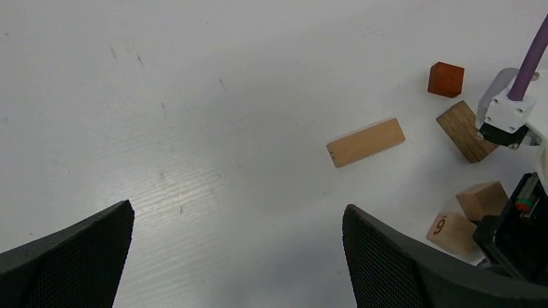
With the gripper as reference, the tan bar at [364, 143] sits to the right.
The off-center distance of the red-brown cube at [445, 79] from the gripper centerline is 20.6 cm to the right.
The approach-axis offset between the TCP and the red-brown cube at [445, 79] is 22.8 cm.
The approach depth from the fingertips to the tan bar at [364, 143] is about 16.6 cm.
